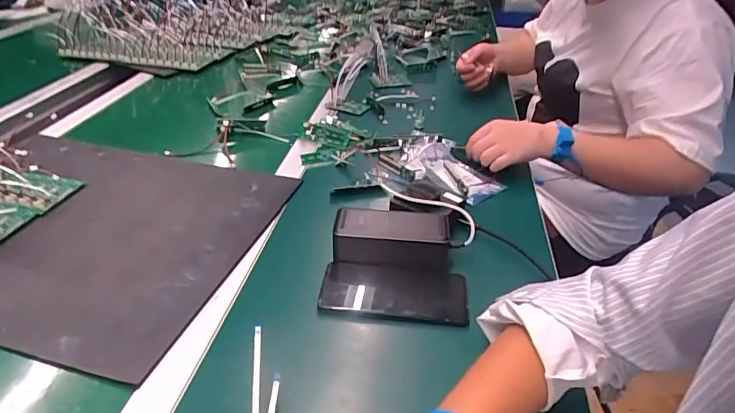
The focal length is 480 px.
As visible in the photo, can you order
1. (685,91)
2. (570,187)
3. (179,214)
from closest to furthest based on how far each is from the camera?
(179,214) → (685,91) → (570,187)

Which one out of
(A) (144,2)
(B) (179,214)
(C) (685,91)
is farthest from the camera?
(A) (144,2)

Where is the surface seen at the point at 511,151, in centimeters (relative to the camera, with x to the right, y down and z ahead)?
(21.2, -8.1, 70.6)

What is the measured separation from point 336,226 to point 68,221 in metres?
0.340

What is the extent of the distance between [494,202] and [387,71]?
1.568 ft

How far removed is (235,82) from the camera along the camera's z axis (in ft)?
3.676

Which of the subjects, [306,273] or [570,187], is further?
[570,187]

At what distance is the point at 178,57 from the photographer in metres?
1.046

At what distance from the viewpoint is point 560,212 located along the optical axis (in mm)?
914

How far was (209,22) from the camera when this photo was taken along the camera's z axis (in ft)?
3.705

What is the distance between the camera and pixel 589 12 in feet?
2.834

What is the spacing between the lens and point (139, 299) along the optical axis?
19.52 inches

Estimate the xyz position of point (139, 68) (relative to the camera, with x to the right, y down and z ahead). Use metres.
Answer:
(-0.491, -0.297, 1.034)

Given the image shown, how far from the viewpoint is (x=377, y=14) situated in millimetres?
1458

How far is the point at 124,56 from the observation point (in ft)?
3.489

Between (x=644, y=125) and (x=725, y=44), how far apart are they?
14.4 centimetres

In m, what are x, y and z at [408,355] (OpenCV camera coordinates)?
(0.039, 0.141, 0.455)

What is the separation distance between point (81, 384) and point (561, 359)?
0.400 metres

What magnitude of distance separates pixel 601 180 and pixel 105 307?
2.241ft

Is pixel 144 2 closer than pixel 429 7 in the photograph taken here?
Yes

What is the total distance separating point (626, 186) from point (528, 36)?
0.516 metres

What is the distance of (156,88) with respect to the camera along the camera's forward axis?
3.585 ft

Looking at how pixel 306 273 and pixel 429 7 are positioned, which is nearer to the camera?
pixel 306 273
